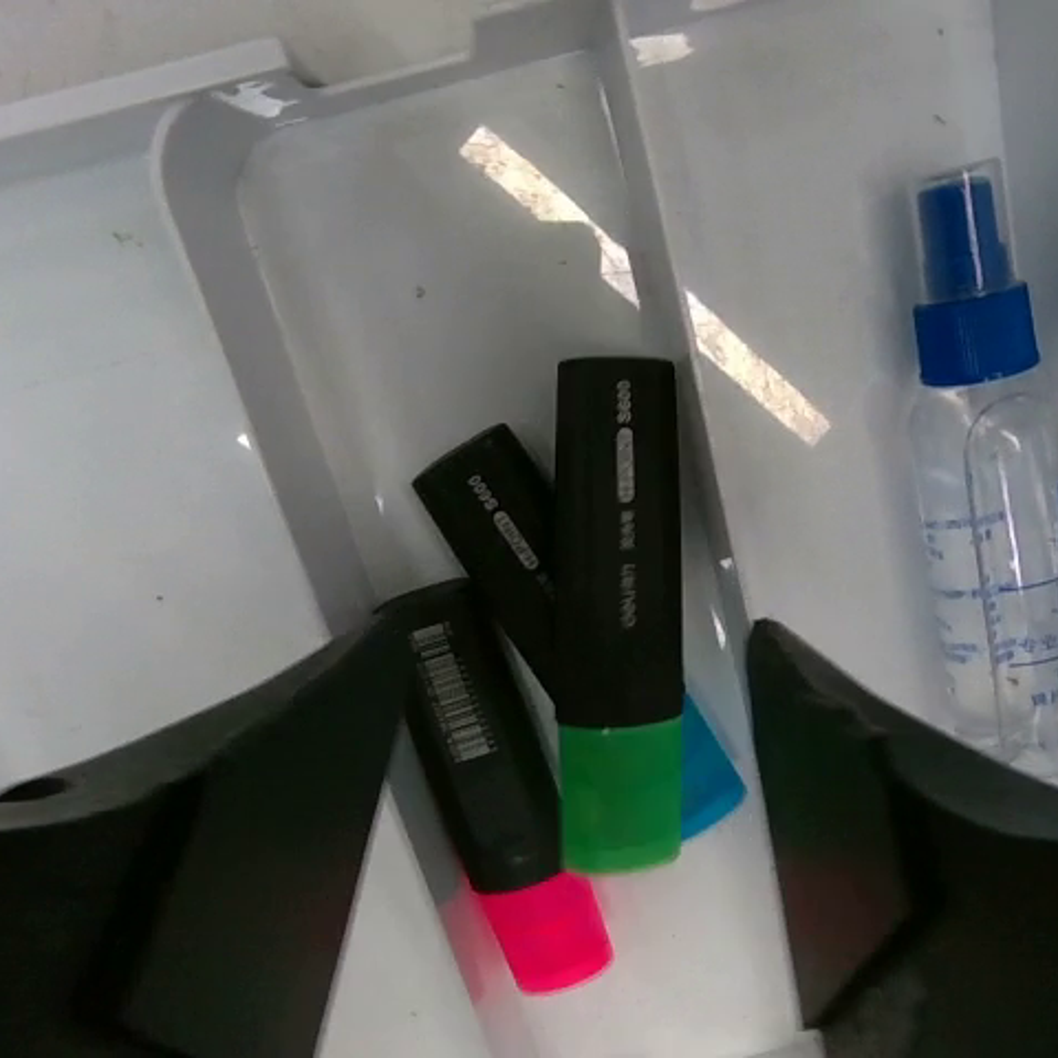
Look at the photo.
<question>Suppose the small blue-capped bottle at [995, 474] got nudged directly away from the green cap at [622, 772]. Would it move to the left or right in the image? Answer in JSON.</question>
<answer>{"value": "right"}</answer>
<question>Would a block dropped immediately to the image-left of the green cap at [622, 772] crowd the space between the green cap at [622, 772] and the small blue-capped bottle at [995, 474]? Answer in JSON.</question>
<answer>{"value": "no"}</answer>
